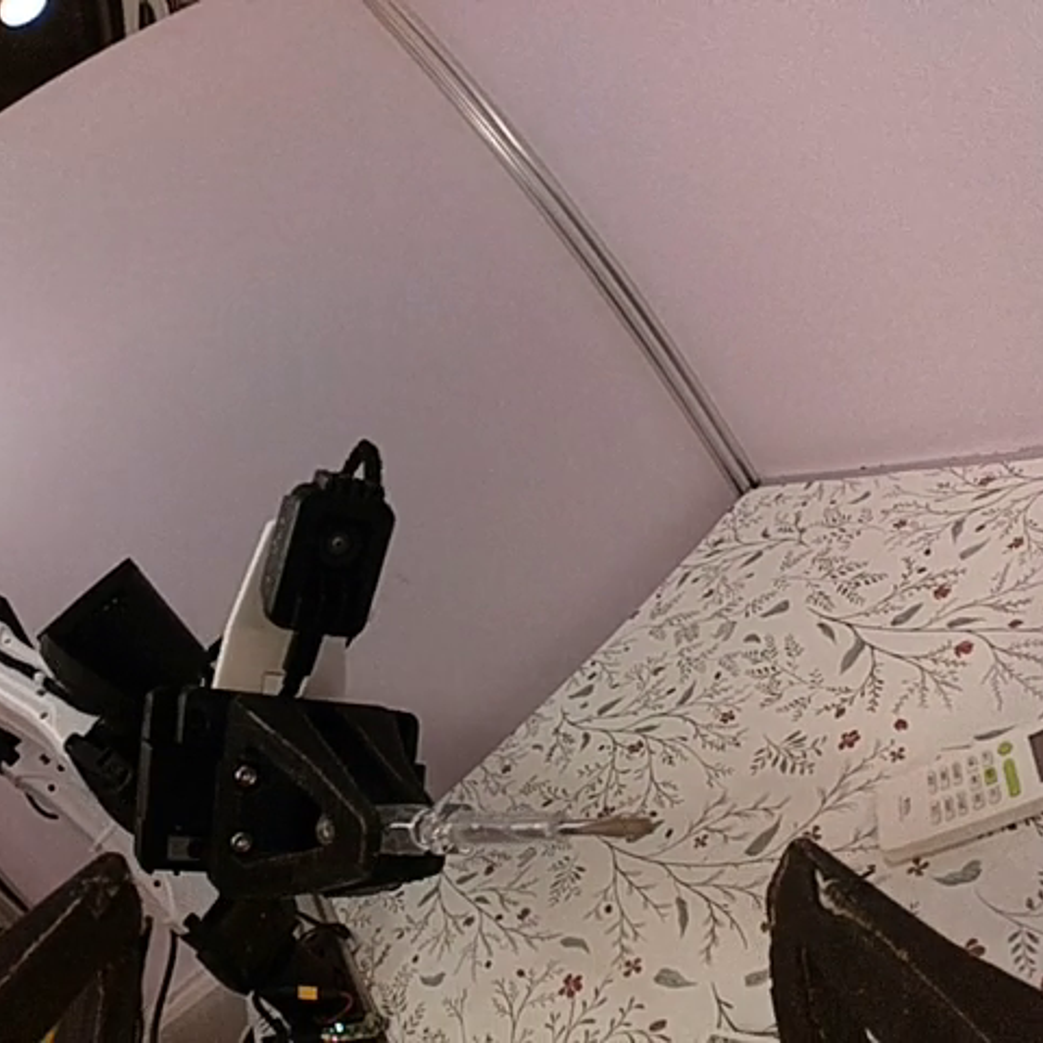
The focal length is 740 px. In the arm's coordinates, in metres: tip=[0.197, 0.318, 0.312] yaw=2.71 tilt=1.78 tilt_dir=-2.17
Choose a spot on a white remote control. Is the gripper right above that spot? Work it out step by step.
White remote control: pixel (1018, 772)
Spot straight below the gripper: below the picture
Gap right in the picture ≈ 0.165 m
Gap up in the picture ≈ 0.191 m
Picture right, in the arm's axes = (cos(yaw), sin(yaw)) = (cos(2.71), sin(2.71)) = (-0.908, 0.418)
Picture up, in the arm's axes = (-sin(yaw), cos(yaw)) = (-0.418, -0.908)
Move = gap right × picture right + gap up × picture up = 0.165 × (-0.908, 0.418) + 0.191 × (-0.418, -0.908) = (-0.230, -0.104) m
Goal = tip + move = (0.197, 0.318) + (-0.230, -0.104) = (-0.033, 0.214) m
Length of the move = √((-0.230)² + (-0.104)²) = 0.252 m
Lined up (within 0.02 m)? 0.252 ≥ 0.02, so no
